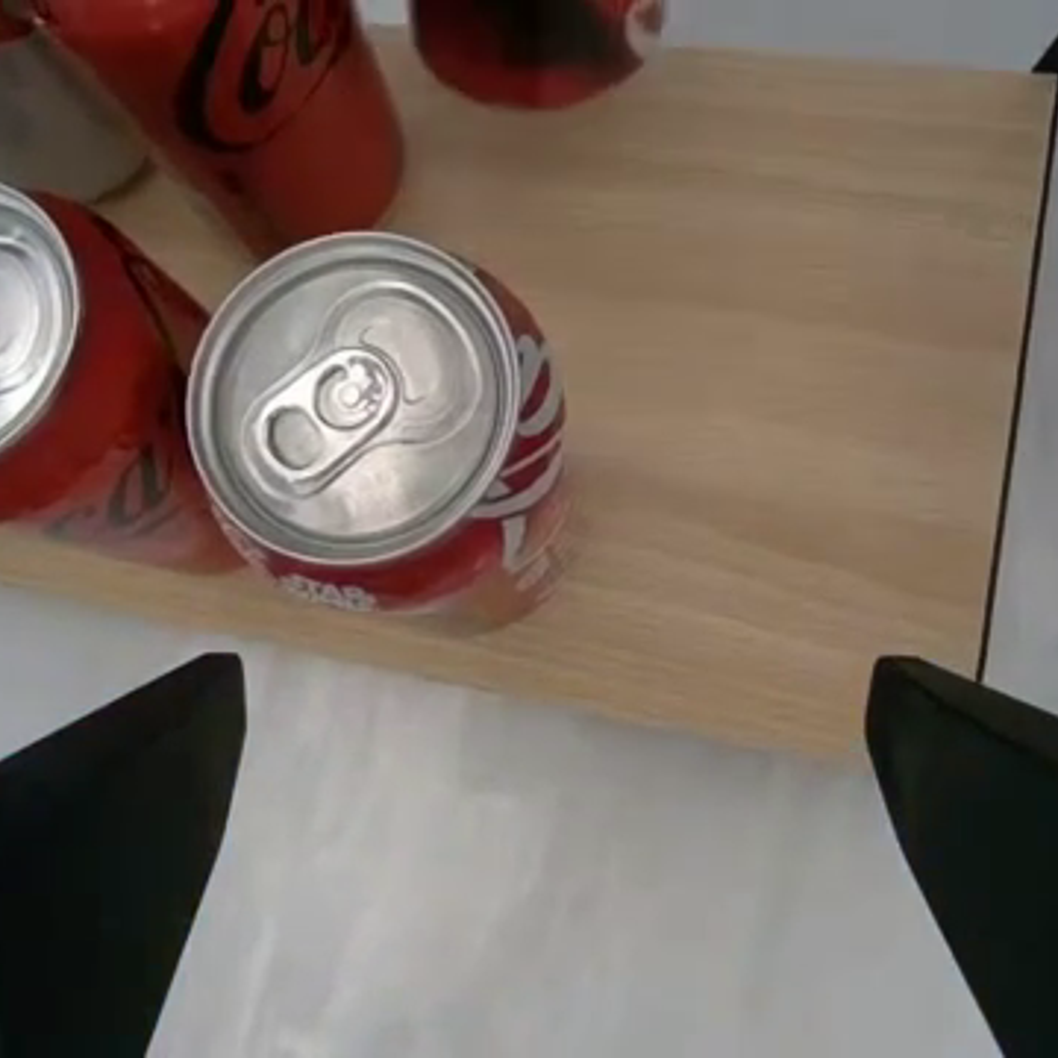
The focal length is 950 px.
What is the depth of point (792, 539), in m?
0.249
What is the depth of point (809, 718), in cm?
24.2
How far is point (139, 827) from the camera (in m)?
0.081
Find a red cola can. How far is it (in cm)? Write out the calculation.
Position in the image: (4, 333)
Edge pixels: (2, 521), (83, 208)
Size in pixels = √((83 − 2)² + (521 − 208)²) = 323 px
Actual size ≈ 5.9 cm
Distance = focal length × actual size ÷ size in pixels = 950 × 5.9 ÷ 323 = 17.4 cm
